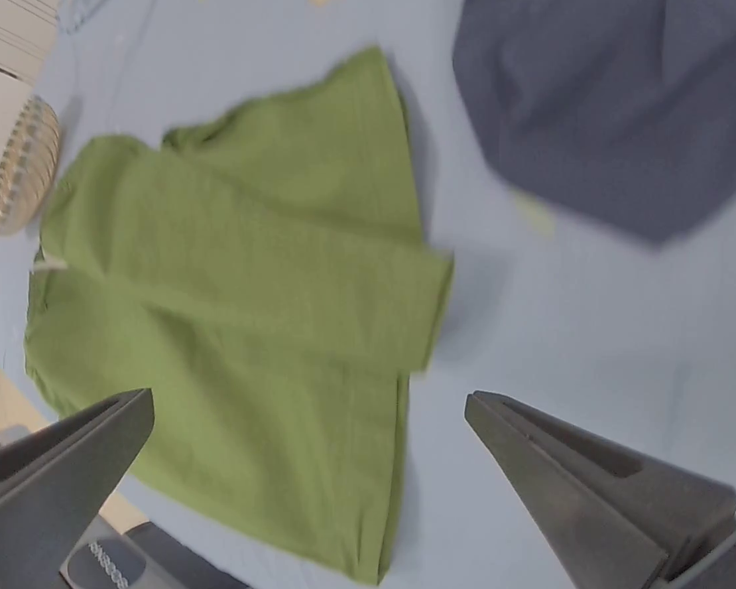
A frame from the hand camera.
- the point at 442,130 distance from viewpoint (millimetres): 174
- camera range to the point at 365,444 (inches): 6.8
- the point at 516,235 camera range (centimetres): 15.9
